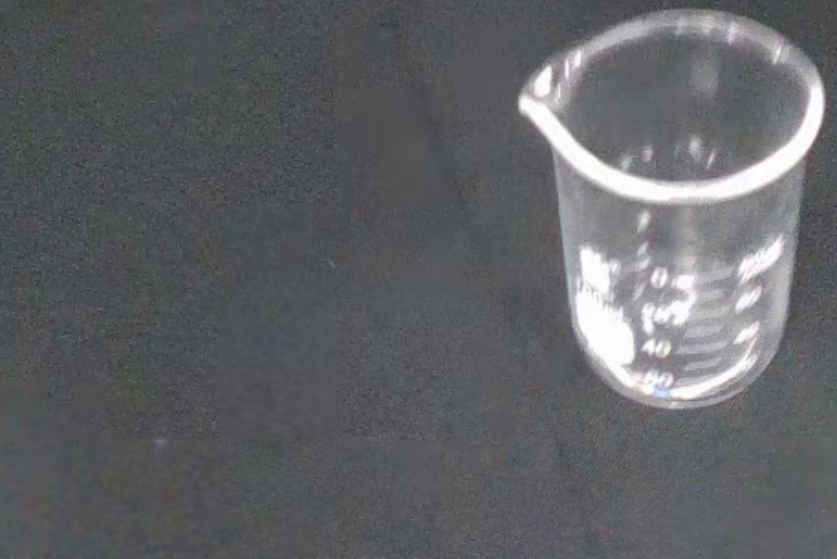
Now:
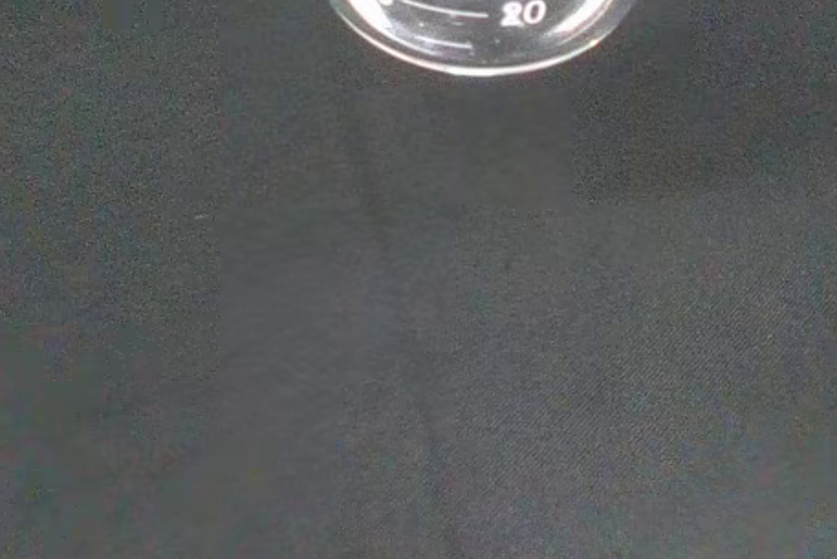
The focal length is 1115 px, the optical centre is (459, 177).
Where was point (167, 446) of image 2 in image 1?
[339, 473]
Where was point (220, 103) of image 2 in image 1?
[333, 158]
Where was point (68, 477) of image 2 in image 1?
[262, 506]
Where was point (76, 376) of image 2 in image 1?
[253, 419]
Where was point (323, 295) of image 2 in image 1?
[448, 330]
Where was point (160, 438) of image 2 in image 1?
[332, 467]
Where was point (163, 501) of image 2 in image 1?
[344, 520]
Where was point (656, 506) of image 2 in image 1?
[755, 494]
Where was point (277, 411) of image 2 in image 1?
[425, 436]
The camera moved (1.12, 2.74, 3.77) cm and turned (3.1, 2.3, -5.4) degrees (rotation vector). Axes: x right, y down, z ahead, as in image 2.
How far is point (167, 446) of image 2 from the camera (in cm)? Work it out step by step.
In image 1: (339, 473)
Lens distortion: small
With the camera's turn undone = (339, 473) rotated by (-3.1, -2.3, 5.4) degrees = (260, 525)
Parallax in x = 260 - 167 = 93 px
Pixels from centre = 260 - 459 = -199 px
Depth = (focal length * move right - pixels from centre * move ahead) / parallax = (1115 * 1.12 - (-199) * 3.77) / 93 = (1248.8 - (-750.23)) / 93 = 1999.03 / 93 = 21.5 cm
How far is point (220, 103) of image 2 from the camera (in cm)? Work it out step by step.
In image 1: (333, 158)
Lens distortion: small
With the camera's turn undone = (333, 158) rotated by (-3.1, -2.3, 5.4) degrees = (287, 204)
Parallax in y = 204 - 103 = 101 px
Pixels from centre = 204 - 177 = 27 px
Depth = (focal length * move down - pixels from centre * move ahead) / parallax = (1115 * 2.74 - 27 * 3.77) / 101 = (3055.1 - 101.79) / 101 = 2953.31 / 101 = 29.2 cm
